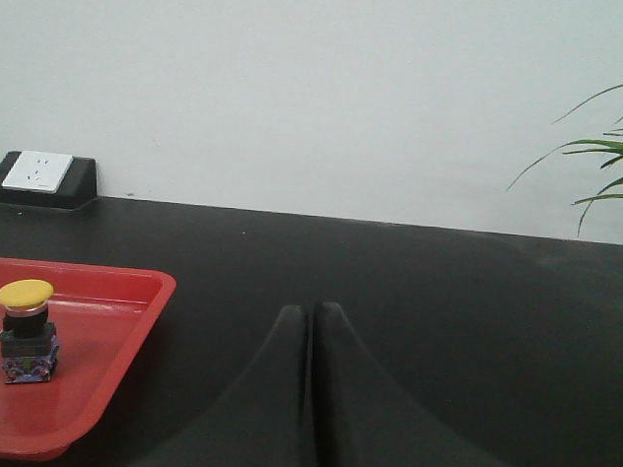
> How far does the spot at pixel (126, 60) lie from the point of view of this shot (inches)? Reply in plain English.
I'd estimate 31.9 in.
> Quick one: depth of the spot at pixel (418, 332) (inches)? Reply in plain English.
Estimated at 21.3 in.
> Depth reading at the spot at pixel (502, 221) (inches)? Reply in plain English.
About 36.1 in from the camera.
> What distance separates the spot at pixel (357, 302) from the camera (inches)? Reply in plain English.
The depth is 23.3 in.
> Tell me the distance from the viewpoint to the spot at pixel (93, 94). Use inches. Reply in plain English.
It's roughly 32.6 in from the lens.
